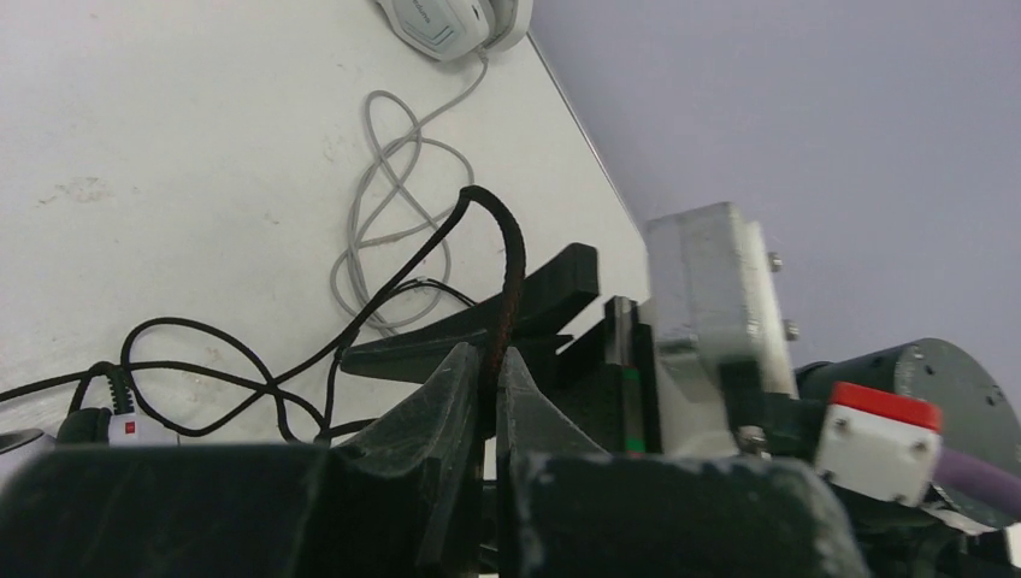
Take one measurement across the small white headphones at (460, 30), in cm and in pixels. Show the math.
Physical span ≈ 13.5 cm
Edge pixels: (394, 30), (526, 30)
Span in pixels = 526 - 394 = 132 px
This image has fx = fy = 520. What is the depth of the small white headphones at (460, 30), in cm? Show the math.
Distance = focal length · physical span / span in pixels = 520 · 13.5 / 132 = 53.2 cm
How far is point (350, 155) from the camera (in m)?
0.466
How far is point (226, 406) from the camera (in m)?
0.360
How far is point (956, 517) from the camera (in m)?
0.145
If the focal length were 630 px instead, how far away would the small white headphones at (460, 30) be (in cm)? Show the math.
Distance = focal length · physical span / span in pixels = 630 · 13.5 / 132 = 64.4 cm
